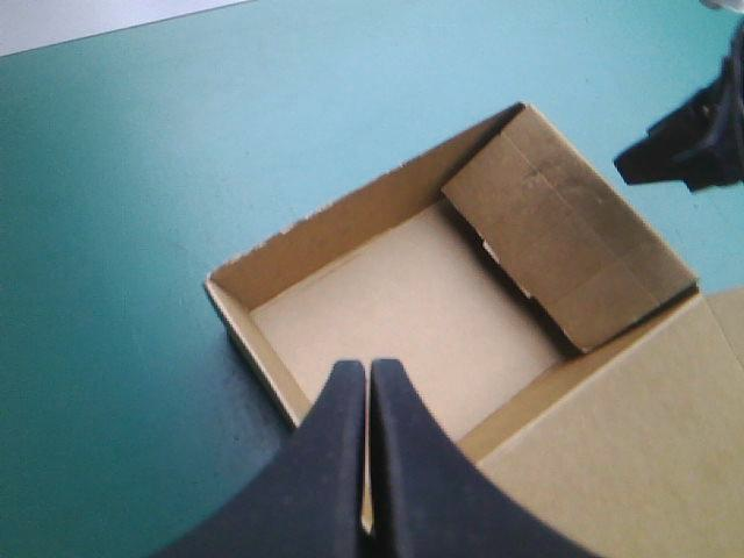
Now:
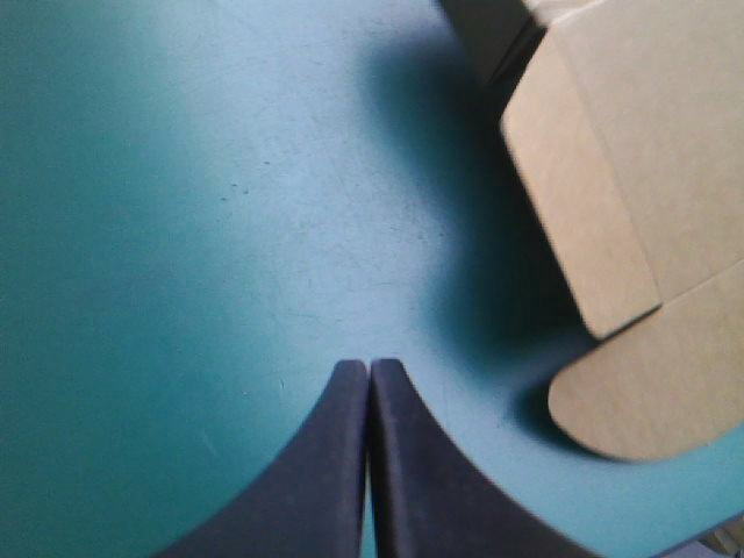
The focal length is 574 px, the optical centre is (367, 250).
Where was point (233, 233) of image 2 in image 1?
hidden
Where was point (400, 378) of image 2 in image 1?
on the gripper
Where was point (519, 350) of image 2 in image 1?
out of view
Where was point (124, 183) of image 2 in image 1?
[94, 481]
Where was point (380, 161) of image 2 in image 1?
hidden
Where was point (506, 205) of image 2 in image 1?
hidden
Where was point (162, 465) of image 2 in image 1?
out of view
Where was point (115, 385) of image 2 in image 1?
out of view
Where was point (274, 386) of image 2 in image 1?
out of view
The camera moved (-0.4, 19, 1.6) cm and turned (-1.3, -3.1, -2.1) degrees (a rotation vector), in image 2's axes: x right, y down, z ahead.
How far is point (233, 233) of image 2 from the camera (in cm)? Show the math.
Match in image 1: hidden, so can't triangulate
Depth ≈ 38.8 cm
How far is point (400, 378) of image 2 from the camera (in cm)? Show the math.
Match in image 1: it moves with the camera, so can't triangulate
Depth ≈ 10.4 cm
